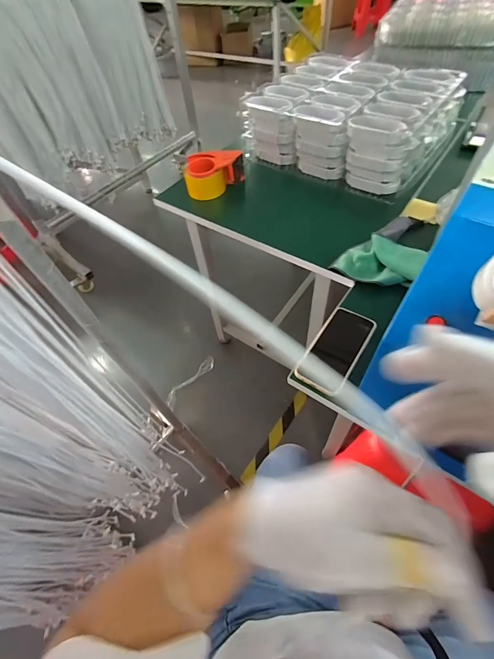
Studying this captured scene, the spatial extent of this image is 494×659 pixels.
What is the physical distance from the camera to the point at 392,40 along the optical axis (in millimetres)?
1102

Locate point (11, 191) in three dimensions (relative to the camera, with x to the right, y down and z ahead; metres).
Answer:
(-1.026, -0.600, 1.380)

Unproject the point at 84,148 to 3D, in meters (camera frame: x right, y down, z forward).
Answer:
(-0.738, -0.823, 1.440)

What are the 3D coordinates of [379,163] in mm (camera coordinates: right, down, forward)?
(309, -386, 735)

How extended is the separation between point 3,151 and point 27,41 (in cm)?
39.7

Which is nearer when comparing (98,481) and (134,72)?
(98,481)

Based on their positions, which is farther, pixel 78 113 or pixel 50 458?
pixel 78 113

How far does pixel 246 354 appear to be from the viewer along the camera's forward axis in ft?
4.450

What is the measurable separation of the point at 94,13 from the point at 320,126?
1.251 meters

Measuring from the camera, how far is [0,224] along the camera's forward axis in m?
0.348

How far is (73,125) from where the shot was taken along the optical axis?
136.9cm

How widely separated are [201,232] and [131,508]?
0.781m

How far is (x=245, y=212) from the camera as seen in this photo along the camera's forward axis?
2.953 feet

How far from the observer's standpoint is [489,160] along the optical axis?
0.362 meters

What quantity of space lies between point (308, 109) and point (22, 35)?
1.149 metres

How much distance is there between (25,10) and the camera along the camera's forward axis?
44.63 inches

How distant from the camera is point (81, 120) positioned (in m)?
1.384

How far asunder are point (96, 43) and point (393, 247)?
1584 mm

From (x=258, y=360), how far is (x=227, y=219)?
636 mm

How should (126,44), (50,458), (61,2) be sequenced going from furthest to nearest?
(126,44)
(61,2)
(50,458)

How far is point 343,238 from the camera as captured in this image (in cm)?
85.0

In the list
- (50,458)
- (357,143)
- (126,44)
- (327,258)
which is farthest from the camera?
(126,44)
